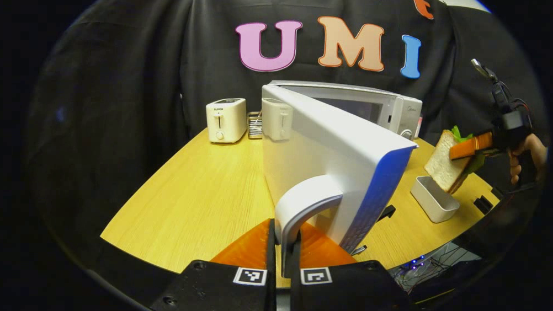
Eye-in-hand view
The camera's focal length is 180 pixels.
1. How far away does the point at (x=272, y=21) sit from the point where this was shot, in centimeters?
about 59 centimeters
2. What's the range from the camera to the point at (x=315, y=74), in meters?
about 0.72 meters
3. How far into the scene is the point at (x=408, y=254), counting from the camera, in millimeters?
about 185 millimeters
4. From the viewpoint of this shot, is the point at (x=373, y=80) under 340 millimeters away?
nope
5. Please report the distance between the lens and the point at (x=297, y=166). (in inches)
about 7 inches
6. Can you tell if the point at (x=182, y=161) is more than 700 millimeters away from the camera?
nope
